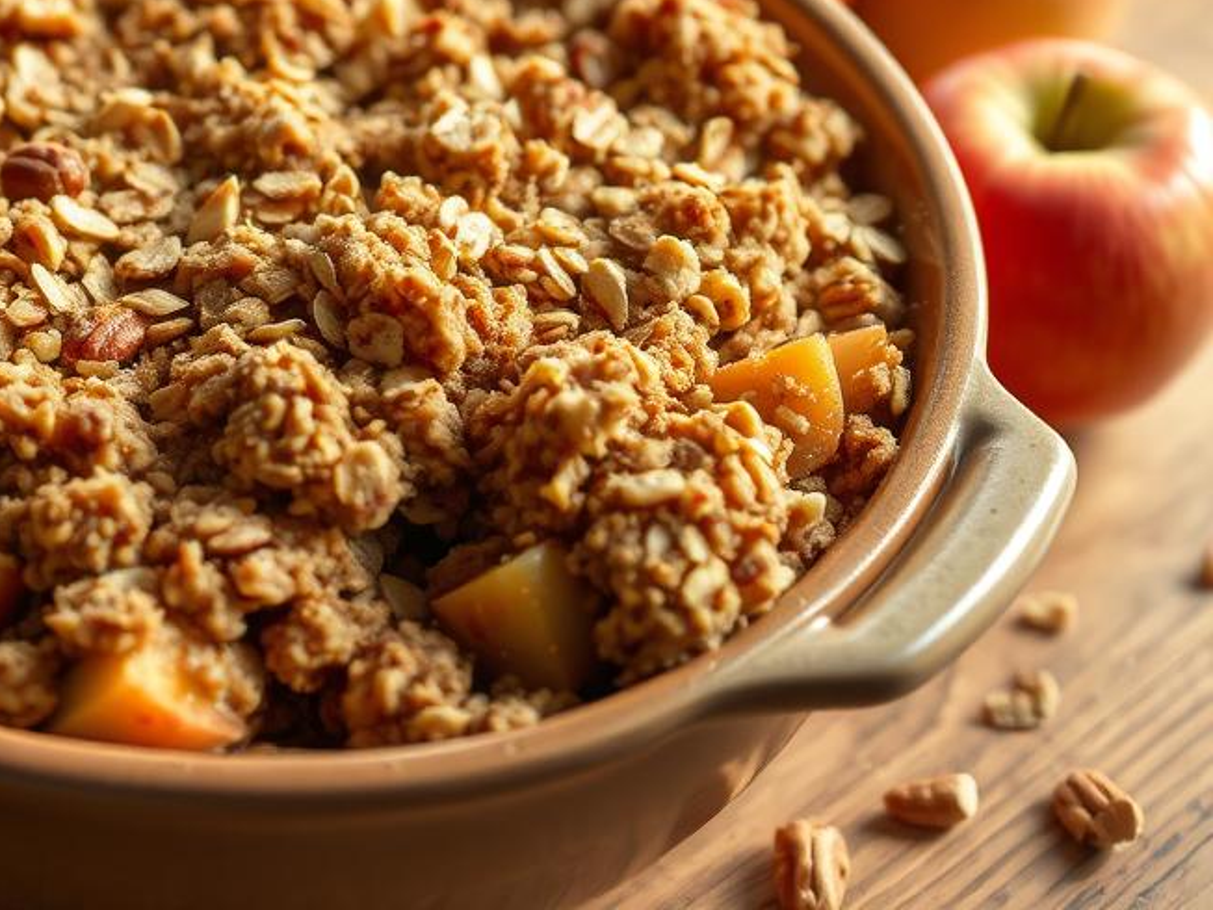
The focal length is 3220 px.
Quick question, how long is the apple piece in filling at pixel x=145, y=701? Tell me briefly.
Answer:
About 1.2 in, I think.
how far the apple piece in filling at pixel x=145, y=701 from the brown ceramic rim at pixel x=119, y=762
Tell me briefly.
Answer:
Just about 0.7 in.
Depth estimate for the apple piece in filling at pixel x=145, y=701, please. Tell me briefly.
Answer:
20.4 in from the camera.
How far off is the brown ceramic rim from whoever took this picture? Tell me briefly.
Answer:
The camera is 19.7 in from the brown ceramic rim.
